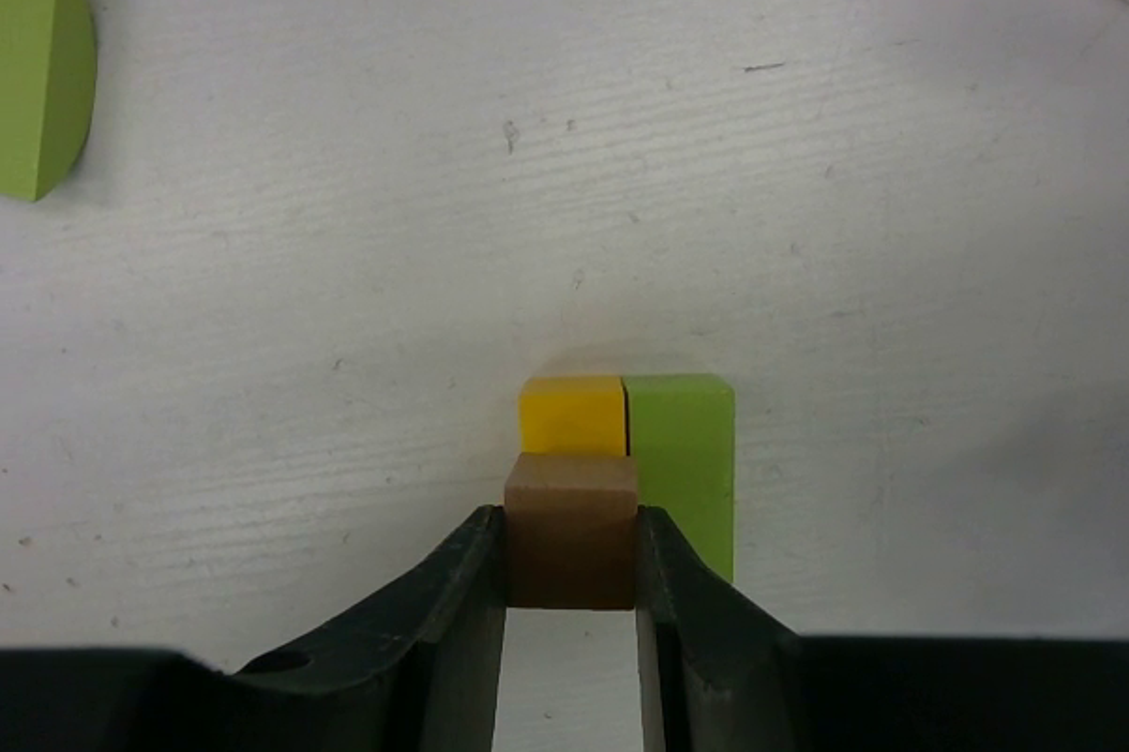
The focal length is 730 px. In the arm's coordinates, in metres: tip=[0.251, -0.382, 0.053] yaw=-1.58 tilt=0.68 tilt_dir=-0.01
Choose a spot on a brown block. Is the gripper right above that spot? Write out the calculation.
Brown block: at (569, 503)
Where the gripper would land: (564, 559)
Gap right in the picture ≈ 0.002 m
Gap up in the picture ≈ 0.012 m
Picture right, in the arm's axes = (cos(yaw), sin(yaw)) = (cos(-1.58), sin(-1.58)) = (-0.009, -1.000)
Picture up, in the arm's axes = (-sin(yaw), cos(yaw)) = (1.000, -0.009)
Move = gap right × picture right + gap up × picture up = 0.002 × (-0.009, -1.000) + 0.012 × (1.000, -0.009) = (0.012, -0.002) m
Target = tip + move = (0.251, -0.382) + (0.012, -0.002) = (0.263, -0.384) m
Distance to move = √(0.012² + (-0.002)²) = 0.012 m
Lined up (within 0.02 m)? 0.012 < 0.02, so yes
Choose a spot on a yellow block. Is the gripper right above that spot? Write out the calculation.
Yellow block: at (569, 415)
Where the gripper would land: (564, 559)
Gap right in the picture ≈ 0.001 m
Gap up in the picture ≈ 0.026 m
Picture right, in the arm's axes = (cos(yaw), sin(yaw)) = (cos(-1.58), sin(-1.58)) = (-0.009, -1.000)
Picture up, in the arm's axes = (-sin(yaw), cos(yaw)) = (1.000, -0.009)
Move = gap right × picture right + gap up × picture up = 0.001 × (-0.009, -1.000) + 0.026 × (1.000, -0.009) = (0.026, -0.001) m
Target = tip + move = (0.251, -0.382) + (0.026, -0.001) = (0.277, -0.383) m
Distance to move = √(0.026² + (-0.001)²) = 0.026 m
Lined up (within 0.02 m)? 0.026 ≥ 0.02, so no
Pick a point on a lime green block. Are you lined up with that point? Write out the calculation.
Lime green block: at (44, 49)
Where the gripper would land: (564, 559)
Gap right in the picture ≈ -0.112 m
Gap up in the picture ≈ 0.104 m
Picture right, in the arm's axes = (cos(yaw), sin(yaw)) = (cos(-1.58), sin(-1.58)) = (-0.009, -1.000)
Picture up, in the arm's axes = (-sin(yaw), cos(yaw)) = (1.000, -0.009)
Move = gap right × picture right + gap up × picture up = -0.112 × (-0.009, -1.000) + 0.104 × (1.000, -0.009) = (0.105, 0.111) m
Target = tip + move = (0.251, -0.382) + (0.105, 0.111) = (0.356, -0.271) m
Distance to move = √(0.105² + 0.111²) = 0.153 m
Lined up (within 0.02 m)? 0.153 ≥ 0.02, so no
